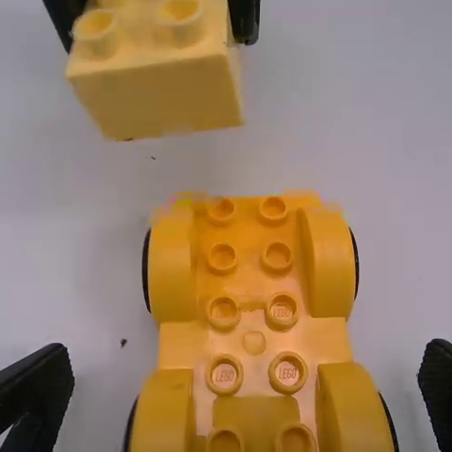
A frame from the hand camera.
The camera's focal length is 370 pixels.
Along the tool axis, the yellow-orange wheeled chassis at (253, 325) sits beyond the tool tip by 0.3 in.
